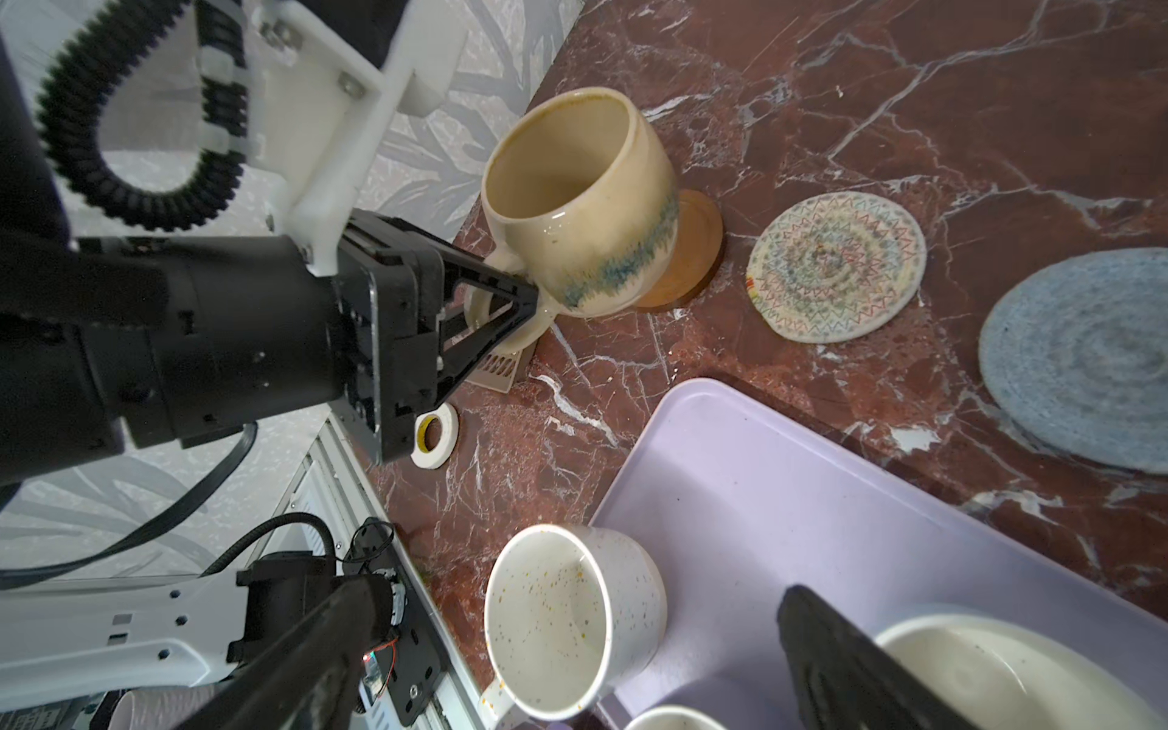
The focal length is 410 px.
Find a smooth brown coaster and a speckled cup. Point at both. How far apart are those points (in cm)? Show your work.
Smooth brown coaster: at (695, 260), depth ≈ 34.2 cm
Speckled cup: at (573, 619), depth ≈ 30.7 cm
Difference in the image plane ≈ 27.8 cm
Depth difference = 34.2 - 30.7 = 3.5 cm
Straight-line distance = √(difference in the image plane² + depth difference²) = √(27.8² + 3.5²) = 28.0 cm
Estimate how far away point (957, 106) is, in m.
0.275
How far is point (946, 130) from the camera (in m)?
0.275
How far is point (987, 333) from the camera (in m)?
0.228
